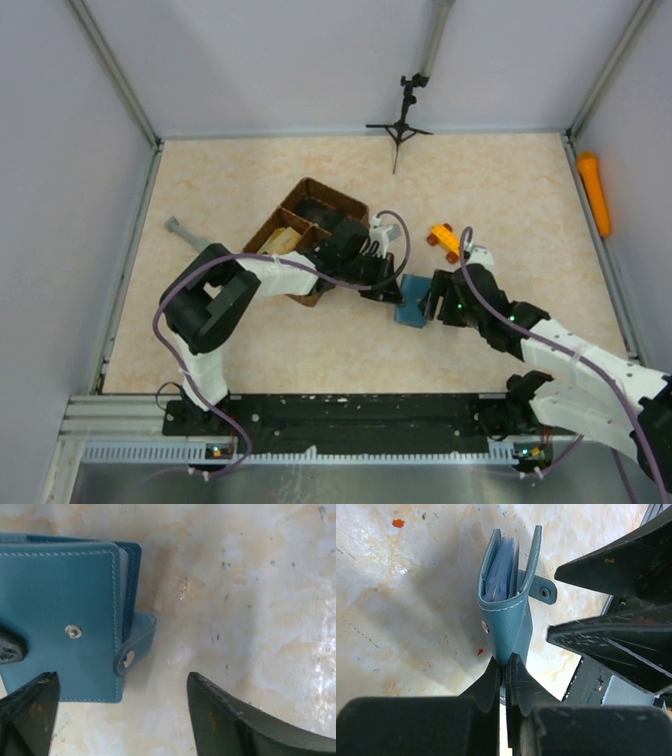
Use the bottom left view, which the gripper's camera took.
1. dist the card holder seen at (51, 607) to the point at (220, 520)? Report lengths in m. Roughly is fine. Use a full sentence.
The card holder seen at (51, 607) and the point at (220, 520) sit about 0.10 meters from each other.
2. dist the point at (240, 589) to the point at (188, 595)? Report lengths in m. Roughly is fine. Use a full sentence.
The point at (240, 589) and the point at (188, 595) sit about 0.03 meters from each other.
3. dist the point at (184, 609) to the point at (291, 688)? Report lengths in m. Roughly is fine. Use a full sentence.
The point at (184, 609) and the point at (291, 688) sit about 0.07 meters from each other.
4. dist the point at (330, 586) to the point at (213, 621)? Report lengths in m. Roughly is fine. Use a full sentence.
The point at (330, 586) and the point at (213, 621) sit about 0.06 meters from each other.
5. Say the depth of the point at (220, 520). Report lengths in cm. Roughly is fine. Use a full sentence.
In this image, the depth of the point at (220, 520) is roughly 17 centimeters.
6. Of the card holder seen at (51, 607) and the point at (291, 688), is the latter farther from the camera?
yep
